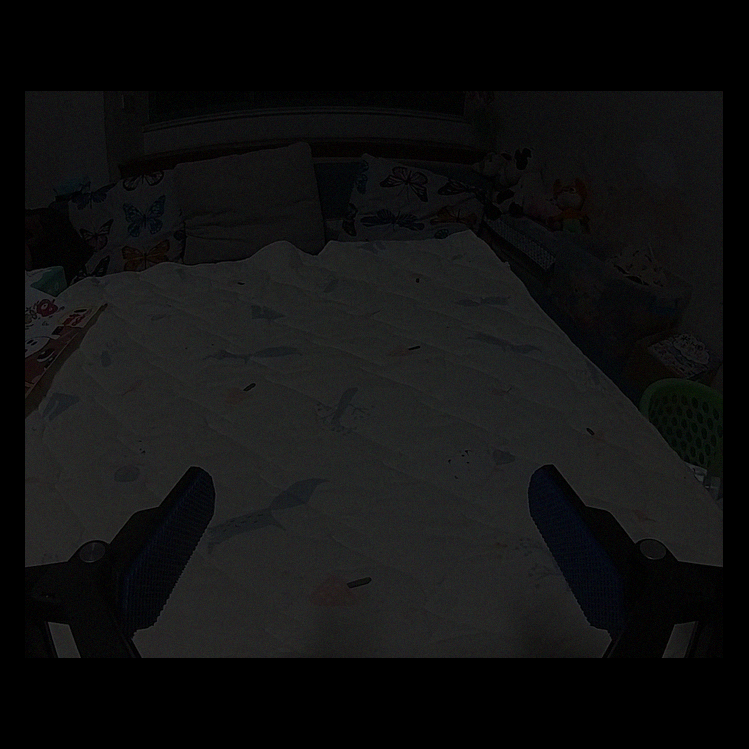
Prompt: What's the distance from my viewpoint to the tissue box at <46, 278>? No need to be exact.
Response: ~48 cm.

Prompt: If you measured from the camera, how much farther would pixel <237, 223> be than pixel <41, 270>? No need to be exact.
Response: ~95 cm.

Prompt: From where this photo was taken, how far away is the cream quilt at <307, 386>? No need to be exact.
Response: ~37 cm.

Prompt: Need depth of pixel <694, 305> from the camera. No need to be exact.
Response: ~88 cm.

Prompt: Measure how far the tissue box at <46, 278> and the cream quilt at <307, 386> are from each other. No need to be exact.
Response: ~54 cm.

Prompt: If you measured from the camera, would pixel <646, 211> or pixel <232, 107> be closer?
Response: Pixel <646, 211>.

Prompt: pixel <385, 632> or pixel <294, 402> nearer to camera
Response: Pixel <385, 632>.

